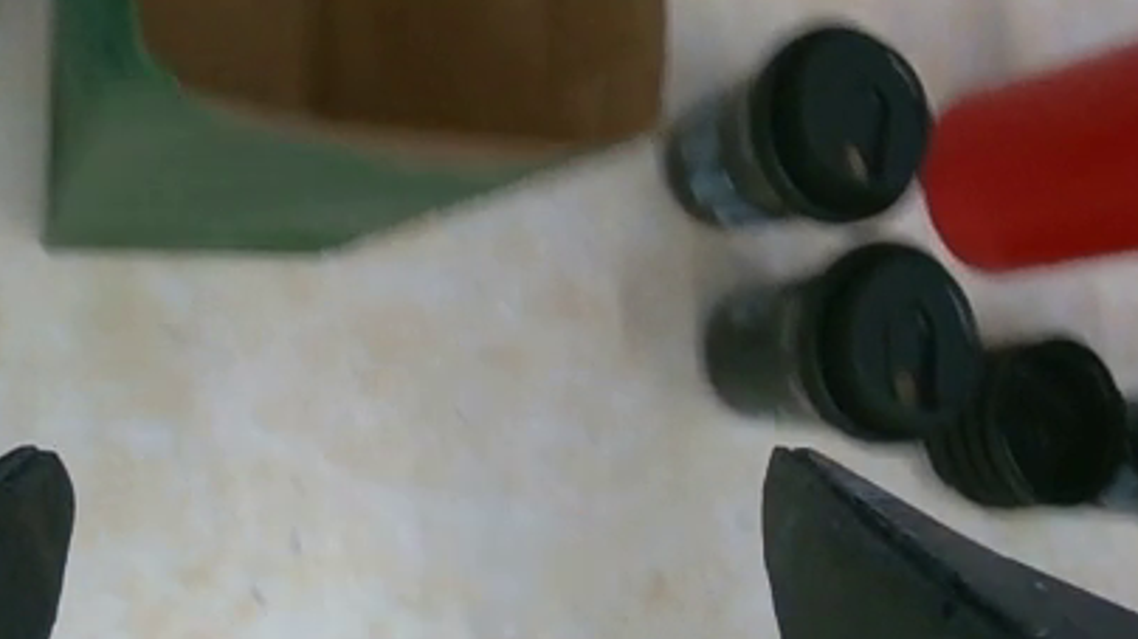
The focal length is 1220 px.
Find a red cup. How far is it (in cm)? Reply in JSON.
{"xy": [1074, 170], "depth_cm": 57.9}
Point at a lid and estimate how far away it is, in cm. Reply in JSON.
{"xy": [843, 105], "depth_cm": 49.9}
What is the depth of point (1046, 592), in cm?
10.0
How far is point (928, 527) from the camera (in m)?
0.12
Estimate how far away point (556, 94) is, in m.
0.29
